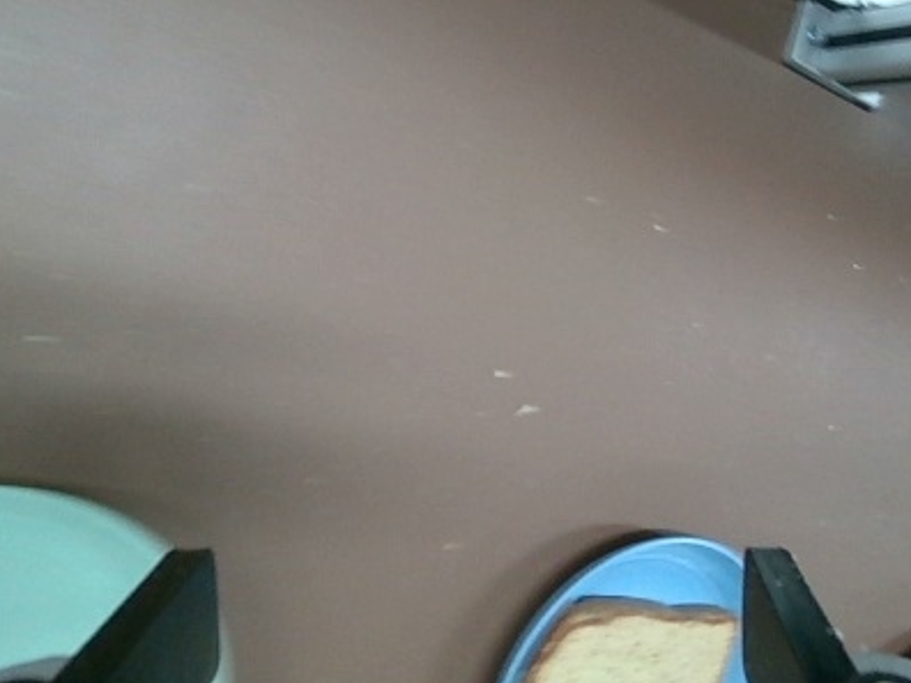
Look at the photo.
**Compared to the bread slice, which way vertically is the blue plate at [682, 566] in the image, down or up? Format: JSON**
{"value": "up"}

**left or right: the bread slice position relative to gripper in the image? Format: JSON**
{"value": "right"}

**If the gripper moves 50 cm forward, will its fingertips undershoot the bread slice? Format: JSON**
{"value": false}

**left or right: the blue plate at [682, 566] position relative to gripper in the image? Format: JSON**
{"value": "right"}

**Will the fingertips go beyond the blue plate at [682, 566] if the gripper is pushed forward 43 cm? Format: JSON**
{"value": true}

